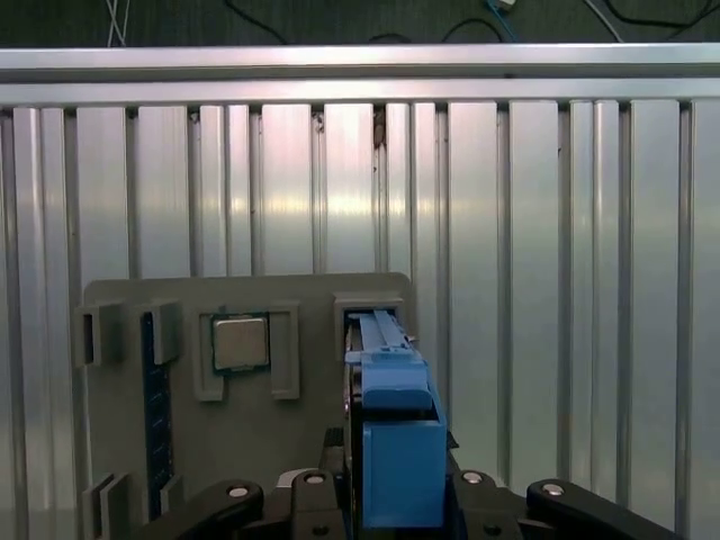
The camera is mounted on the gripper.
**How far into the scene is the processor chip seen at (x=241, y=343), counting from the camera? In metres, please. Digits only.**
0.274

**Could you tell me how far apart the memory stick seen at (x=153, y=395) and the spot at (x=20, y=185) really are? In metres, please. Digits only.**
0.164

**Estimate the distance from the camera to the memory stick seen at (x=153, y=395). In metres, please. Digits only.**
0.267

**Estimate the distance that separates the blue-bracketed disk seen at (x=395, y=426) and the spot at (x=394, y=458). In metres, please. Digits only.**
0.008

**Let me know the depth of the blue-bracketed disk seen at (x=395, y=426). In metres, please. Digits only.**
0.113

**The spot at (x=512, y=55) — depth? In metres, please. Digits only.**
0.285

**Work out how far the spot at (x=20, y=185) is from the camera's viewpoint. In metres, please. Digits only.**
0.287

